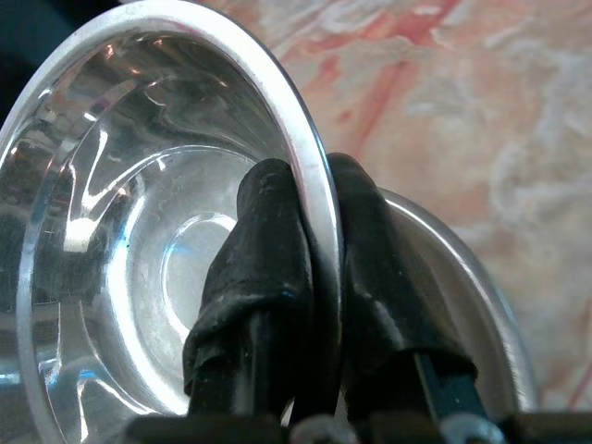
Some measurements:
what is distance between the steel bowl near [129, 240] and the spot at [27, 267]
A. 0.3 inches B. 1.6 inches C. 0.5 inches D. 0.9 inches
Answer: B.
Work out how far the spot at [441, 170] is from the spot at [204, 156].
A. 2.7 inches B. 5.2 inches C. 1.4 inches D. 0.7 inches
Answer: B.
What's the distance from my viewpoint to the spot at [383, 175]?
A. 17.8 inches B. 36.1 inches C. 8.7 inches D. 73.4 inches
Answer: C.
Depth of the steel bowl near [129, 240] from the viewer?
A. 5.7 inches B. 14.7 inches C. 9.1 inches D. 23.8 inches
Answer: A.
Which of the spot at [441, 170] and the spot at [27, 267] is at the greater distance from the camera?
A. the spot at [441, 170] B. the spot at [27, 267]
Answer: A.
